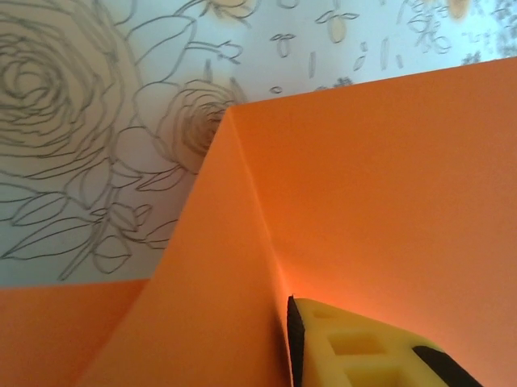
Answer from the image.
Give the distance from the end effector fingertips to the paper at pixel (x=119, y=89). Roughly 72 millimeters.
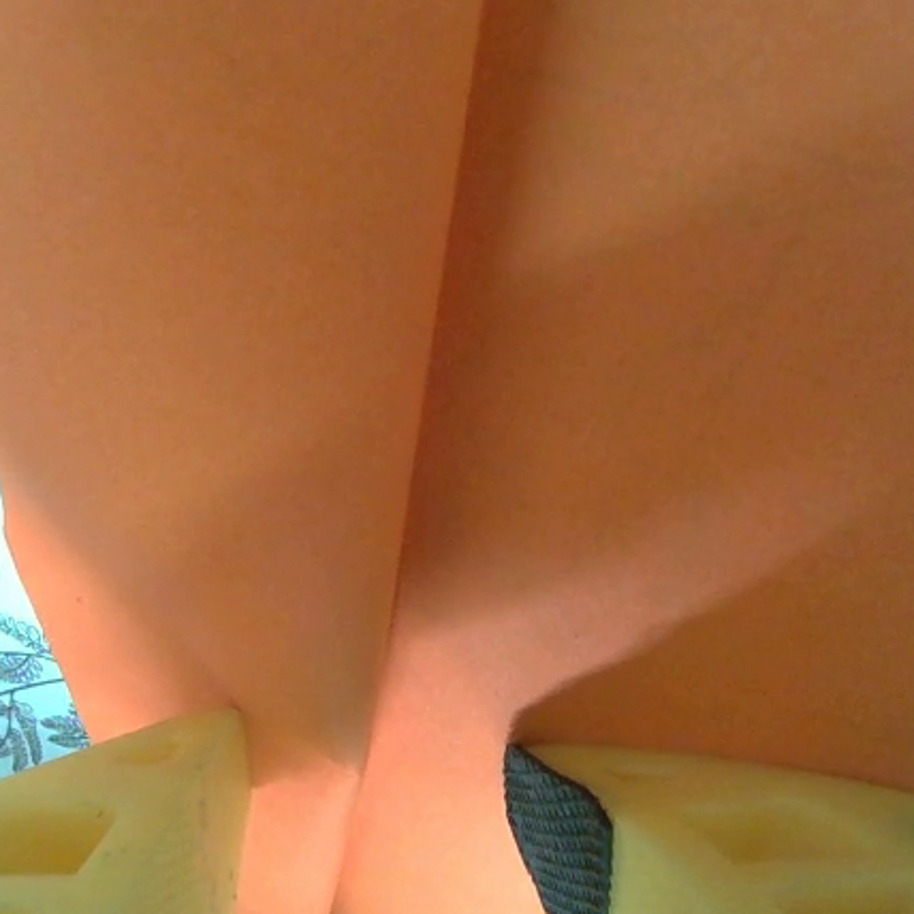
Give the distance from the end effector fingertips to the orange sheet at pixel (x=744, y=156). Roughly 69 millimeters.
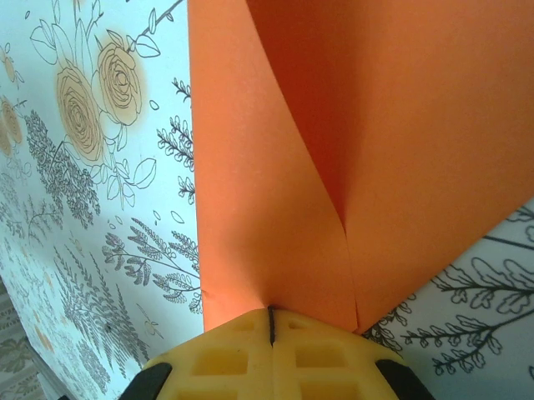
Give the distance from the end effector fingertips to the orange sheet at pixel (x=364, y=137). Roughly 60 millimeters.
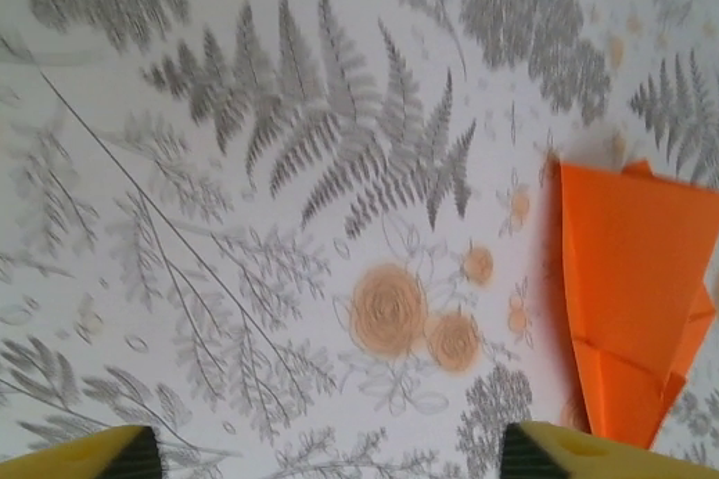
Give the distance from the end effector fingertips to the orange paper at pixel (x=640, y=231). Roughly 242 millimeters.
